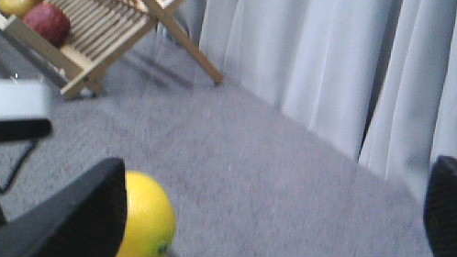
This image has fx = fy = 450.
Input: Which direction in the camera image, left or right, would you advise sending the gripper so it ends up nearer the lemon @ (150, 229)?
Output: left
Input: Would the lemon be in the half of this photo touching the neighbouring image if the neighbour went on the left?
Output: yes
